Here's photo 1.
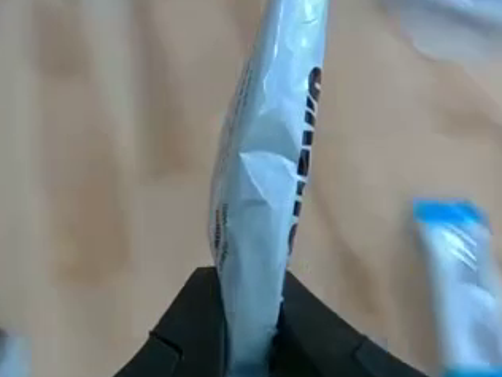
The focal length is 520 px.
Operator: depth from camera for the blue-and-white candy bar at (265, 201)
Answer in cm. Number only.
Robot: 8.2
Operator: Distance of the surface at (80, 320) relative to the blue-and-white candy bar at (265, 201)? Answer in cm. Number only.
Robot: 19.0
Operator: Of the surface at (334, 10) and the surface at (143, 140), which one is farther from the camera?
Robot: surface at (334, 10)
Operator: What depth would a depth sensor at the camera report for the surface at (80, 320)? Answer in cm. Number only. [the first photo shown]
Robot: 24.1
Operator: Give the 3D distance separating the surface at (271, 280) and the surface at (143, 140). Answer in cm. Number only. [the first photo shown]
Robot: 22.7
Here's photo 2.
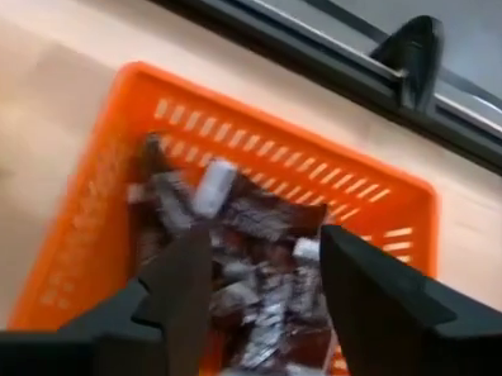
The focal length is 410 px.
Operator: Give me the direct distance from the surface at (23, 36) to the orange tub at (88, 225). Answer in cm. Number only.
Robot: 11.6
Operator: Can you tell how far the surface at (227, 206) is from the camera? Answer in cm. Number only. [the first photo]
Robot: 8.3
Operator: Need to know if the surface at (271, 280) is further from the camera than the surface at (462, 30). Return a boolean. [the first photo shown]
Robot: false
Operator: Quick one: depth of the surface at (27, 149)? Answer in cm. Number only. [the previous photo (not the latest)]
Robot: 29.2
